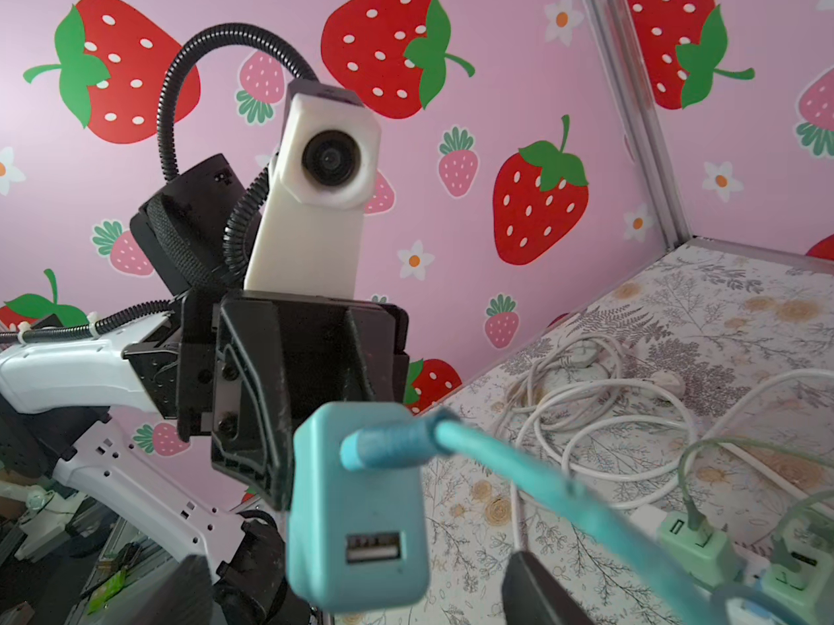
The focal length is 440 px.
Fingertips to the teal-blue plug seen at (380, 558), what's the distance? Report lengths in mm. 15mm
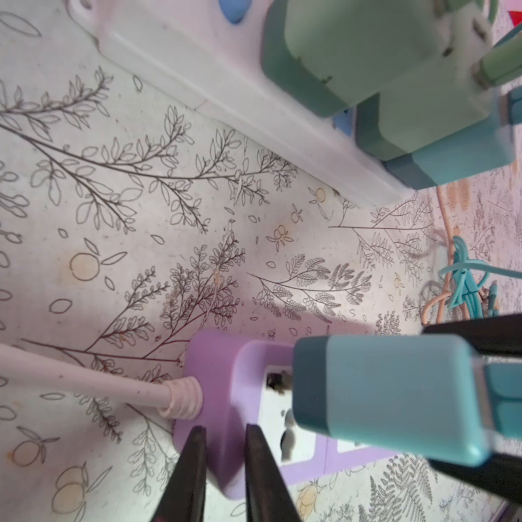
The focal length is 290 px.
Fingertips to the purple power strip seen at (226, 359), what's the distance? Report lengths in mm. 24mm
